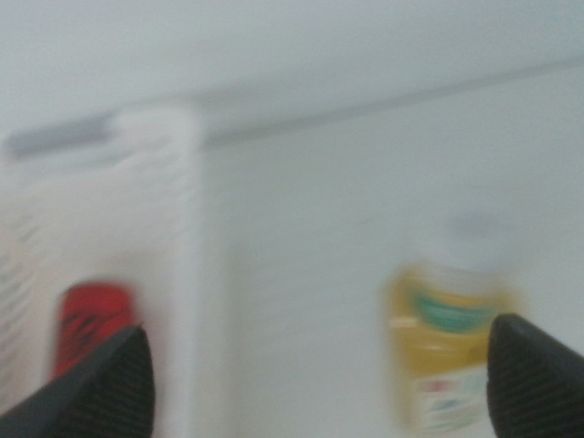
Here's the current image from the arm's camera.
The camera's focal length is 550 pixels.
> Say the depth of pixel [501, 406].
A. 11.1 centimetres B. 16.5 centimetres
A
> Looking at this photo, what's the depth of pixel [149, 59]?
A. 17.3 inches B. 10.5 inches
A
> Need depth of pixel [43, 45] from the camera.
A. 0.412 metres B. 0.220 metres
A
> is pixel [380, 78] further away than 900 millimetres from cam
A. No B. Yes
A
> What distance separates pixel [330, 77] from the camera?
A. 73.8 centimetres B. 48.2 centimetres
B
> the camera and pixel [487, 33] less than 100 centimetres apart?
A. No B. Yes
B
